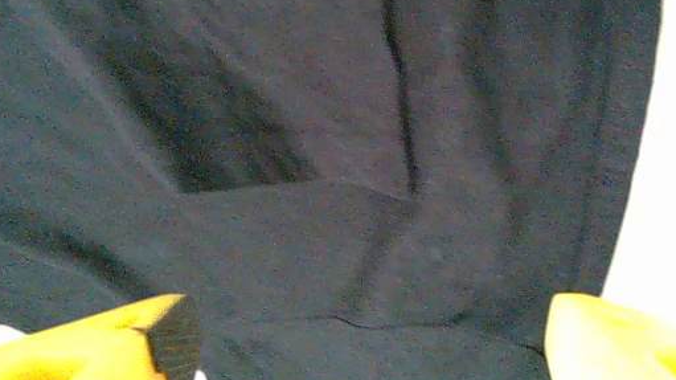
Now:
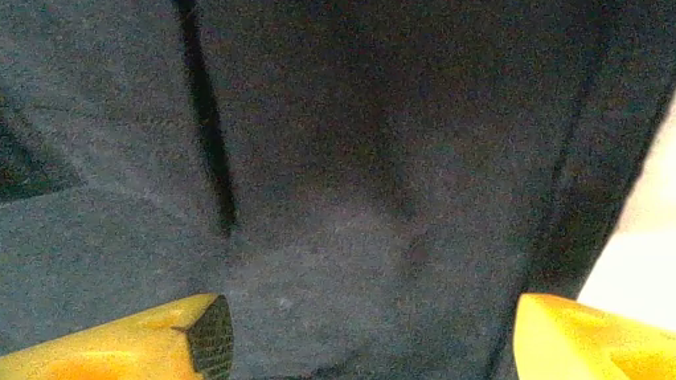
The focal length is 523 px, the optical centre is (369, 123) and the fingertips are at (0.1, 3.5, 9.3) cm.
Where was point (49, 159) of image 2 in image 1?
[306, 164]
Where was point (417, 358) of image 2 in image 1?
[519, 301]
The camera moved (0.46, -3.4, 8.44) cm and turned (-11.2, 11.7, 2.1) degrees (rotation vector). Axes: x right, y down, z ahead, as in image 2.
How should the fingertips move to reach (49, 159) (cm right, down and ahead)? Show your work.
In image 1: (306, 164)
Lens distortion: small
With the camera's turn undone = (306, 164) rotated by (11.2, -11.7, -2.1) degrees = (192, 65)
Parallax in x = 192 - 49 = 143 px
Pixels from centre = 192 - 369 = -177 px
Depth = (focal length * move right - pixels from centre * move ahead) / parallax = (523 * 0.46 - (-177) * 8.44) / 143 = (240.58 - (-1493.88)) / 143 = 1734.46 / 143 = 12.1 cm
Right of the camera = (x - centre x) * depth / focal length = (49 - 369) * 12.1 / 523 = -7.4 cm
Down from the camera = (y - centre y) * depth / focal length = (159 - 123) * 12.1 / 523 = 0.8 cm
From the fingertips = (right, down, depth) - fingertips = (-7.4, 0.8, 12.1) - (0.1, 3.5, 9.3) = (-7.5, -2.7, 2.8) cm
Between the fingers? no
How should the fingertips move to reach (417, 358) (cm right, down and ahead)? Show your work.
In image 1: (519, 301)
Lens distortion: small
With the camera's turn undone = (519, 301) rotated by (11.2, -11.7, -2.1) degrees = (408, 185)
Parallax in y = 185 - 358 = -173 px
Pixels from centre = 185 - 123 = 62 px
Depth = (focal length * move down - pixels from centre * move ahead) / parallax = (523 * (-3.4) - 62 * 8.44) / (-173) = (-1778.2 - 523.28) / (-173) = -2301.48 / (-173) = 13.3 cm
Right of the camera = (x - centre x) * depth / focal length = (417 - 369) * 13.3 / 523 = 1.2 cm
Down from the camera = (y - centre y) * depth / focal length = (358 - 123) * 13.3 / 523 = 6.0 cm
From the fingertips = (right, down, depth) - fingertips = (1.2, 6.0, 13.3) - (0.1, 3.5, 9.3) = (1.1, 2.5, 4.0) cm
Between the fingers? no
